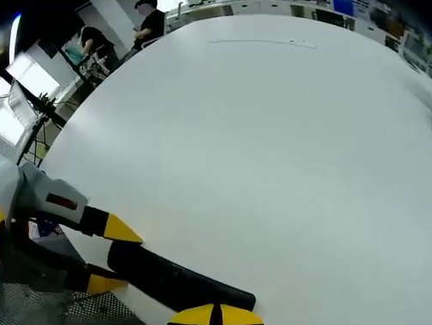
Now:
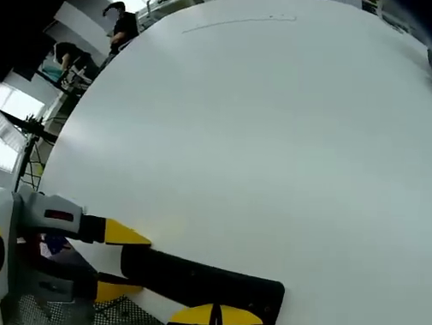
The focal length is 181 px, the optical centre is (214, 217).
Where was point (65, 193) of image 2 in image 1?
[65, 177]
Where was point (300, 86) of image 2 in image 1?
[309, 113]
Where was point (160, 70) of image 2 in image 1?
[178, 75]
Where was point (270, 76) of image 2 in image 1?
[282, 100]
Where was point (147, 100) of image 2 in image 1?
[161, 102]
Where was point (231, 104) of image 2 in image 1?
[240, 121]
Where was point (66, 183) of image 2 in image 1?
[67, 168]
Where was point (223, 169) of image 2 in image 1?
[223, 182]
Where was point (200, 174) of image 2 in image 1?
[200, 183]
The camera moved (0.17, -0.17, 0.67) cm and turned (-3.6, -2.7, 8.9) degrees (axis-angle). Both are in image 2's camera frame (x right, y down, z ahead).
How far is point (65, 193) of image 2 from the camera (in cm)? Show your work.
Same point in image 1: (65, 177)
Lens distortion: too large to triangulate
Estimated depth ~ 28.0 cm
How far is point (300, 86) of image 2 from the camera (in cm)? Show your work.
Same point in image 1: (309, 113)
Lens distortion: too large to triangulate
Estimated depth ~ 14.4 cm
